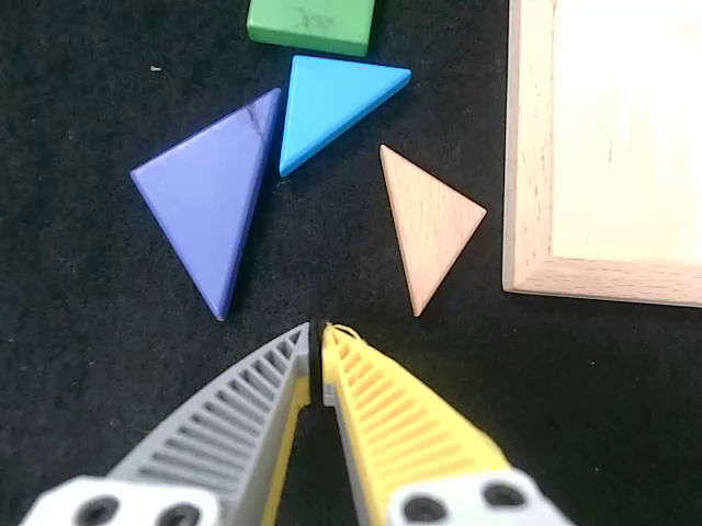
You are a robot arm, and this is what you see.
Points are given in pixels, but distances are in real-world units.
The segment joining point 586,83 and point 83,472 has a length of 17.7 cm.
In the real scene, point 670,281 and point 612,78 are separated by 6.1 cm, point to point.
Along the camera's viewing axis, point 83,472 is 13.2 cm out.
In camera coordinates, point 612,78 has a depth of 14.7 cm.
